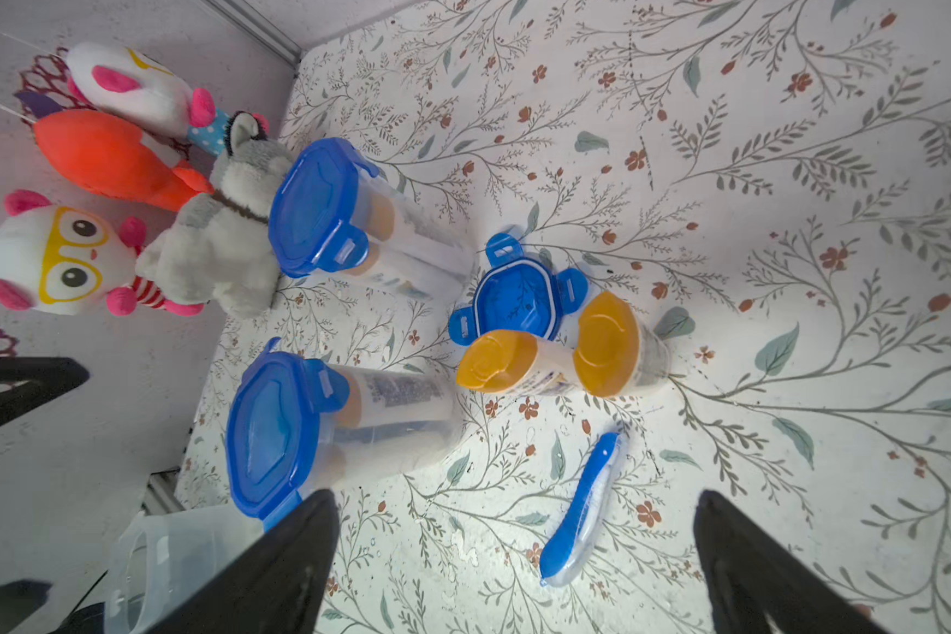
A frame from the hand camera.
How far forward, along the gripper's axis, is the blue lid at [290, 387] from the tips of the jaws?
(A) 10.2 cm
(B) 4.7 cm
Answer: A
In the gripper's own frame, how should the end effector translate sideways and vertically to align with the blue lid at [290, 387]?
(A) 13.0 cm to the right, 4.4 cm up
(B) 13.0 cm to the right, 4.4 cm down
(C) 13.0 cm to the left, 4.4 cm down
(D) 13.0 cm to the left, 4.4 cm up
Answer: C
